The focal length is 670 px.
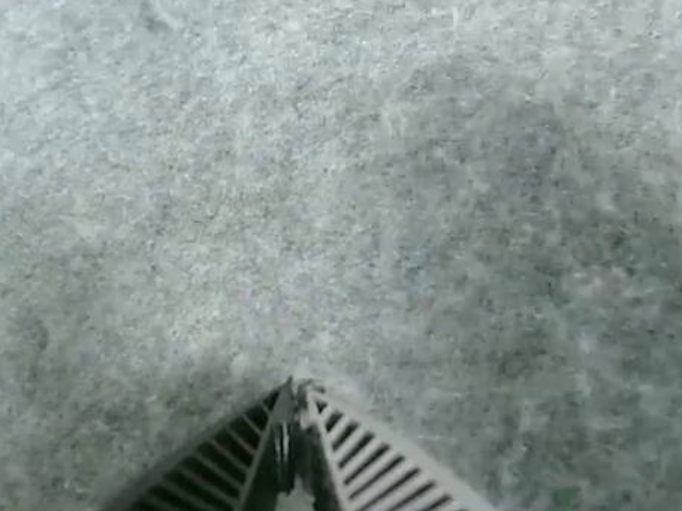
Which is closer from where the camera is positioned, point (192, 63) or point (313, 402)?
point (313, 402)

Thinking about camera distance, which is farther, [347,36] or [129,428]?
[347,36]

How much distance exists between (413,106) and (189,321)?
0.08 metres

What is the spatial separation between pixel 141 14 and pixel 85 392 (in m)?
0.13

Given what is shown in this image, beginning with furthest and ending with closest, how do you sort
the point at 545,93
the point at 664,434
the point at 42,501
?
the point at 545,93, the point at 42,501, the point at 664,434

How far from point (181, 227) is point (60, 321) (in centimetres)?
4.1

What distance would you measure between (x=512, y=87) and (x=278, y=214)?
71 mm

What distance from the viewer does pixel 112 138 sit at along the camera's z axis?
20.6 centimetres

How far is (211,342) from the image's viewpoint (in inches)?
6.69

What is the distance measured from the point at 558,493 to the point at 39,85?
0.644 ft

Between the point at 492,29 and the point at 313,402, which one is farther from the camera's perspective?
the point at 492,29

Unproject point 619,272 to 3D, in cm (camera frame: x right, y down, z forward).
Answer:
(6.4, 0.4, 15.6)

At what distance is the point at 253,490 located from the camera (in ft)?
0.33

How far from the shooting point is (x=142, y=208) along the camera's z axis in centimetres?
19.3

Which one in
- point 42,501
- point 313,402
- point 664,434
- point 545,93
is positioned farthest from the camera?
point 545,93

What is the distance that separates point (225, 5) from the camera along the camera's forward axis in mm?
220

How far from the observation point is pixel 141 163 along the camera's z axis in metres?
0.20

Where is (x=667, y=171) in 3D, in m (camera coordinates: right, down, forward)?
(0.078, -0.020, 0.165)

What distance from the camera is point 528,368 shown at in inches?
5.94

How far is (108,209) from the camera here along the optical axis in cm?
19.5

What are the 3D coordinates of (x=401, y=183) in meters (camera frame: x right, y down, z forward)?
(0.016, -0.019, 0.179)

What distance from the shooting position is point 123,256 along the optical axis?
18.7cm

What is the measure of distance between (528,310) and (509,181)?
3.5 centimetres
